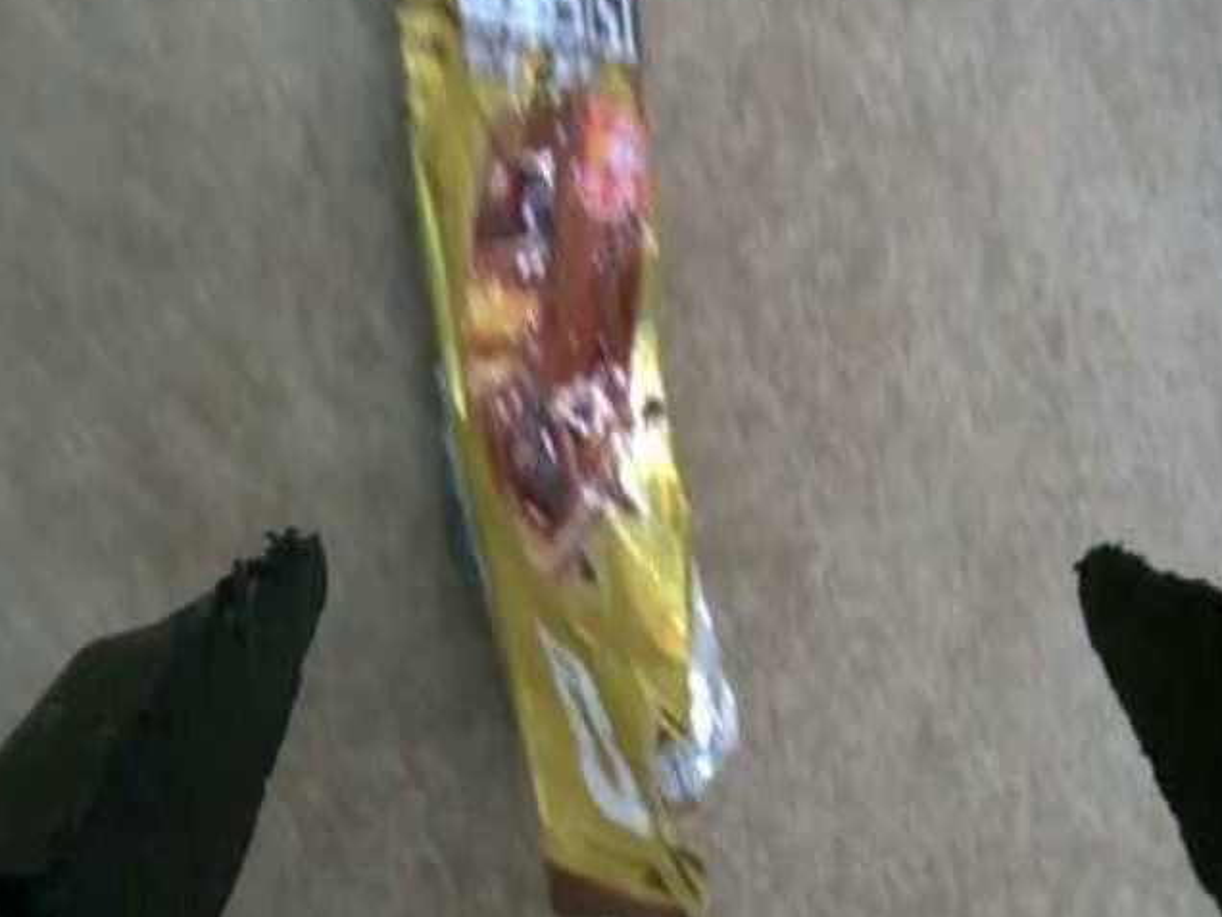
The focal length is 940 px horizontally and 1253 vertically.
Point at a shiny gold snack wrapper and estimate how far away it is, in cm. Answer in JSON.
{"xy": [563, 398], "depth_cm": 20.5}
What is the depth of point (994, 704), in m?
0.31
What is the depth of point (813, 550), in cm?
26.9
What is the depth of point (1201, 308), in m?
0.42
